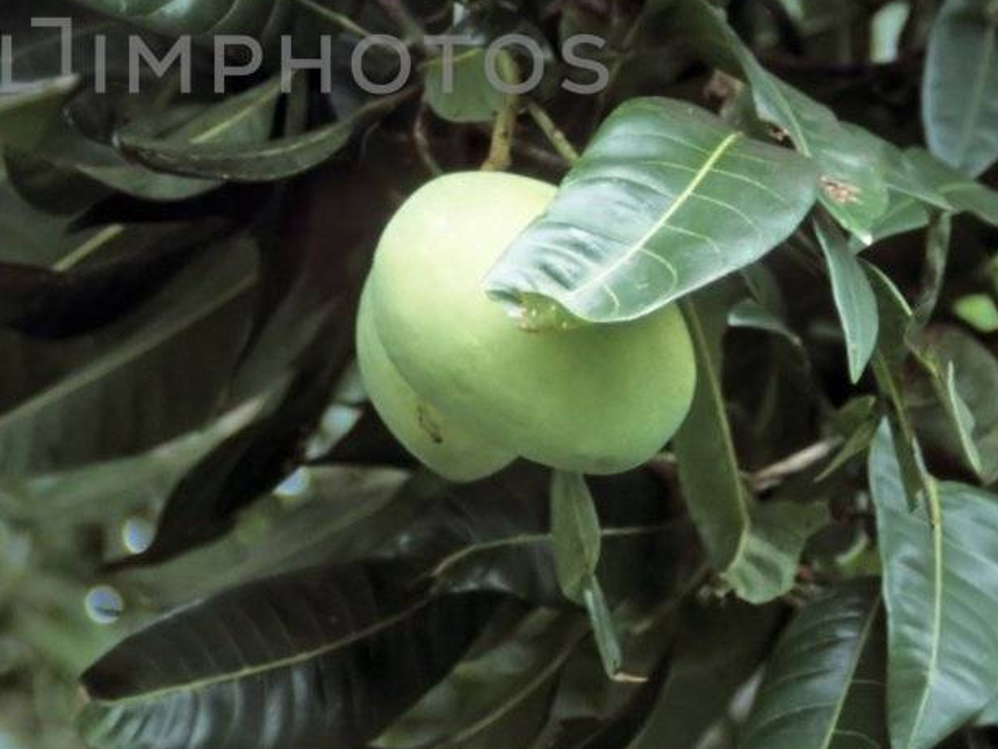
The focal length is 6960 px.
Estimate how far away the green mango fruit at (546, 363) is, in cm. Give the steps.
Edges: (362, 333), (690, 333)
Real size ≈ 8.1 cm
Apparent size = 690 - 362 = 328 px
Distance from the camera = focal length × real size / apparent size = 6960 × 8.1 / 328 = 171.9 cm
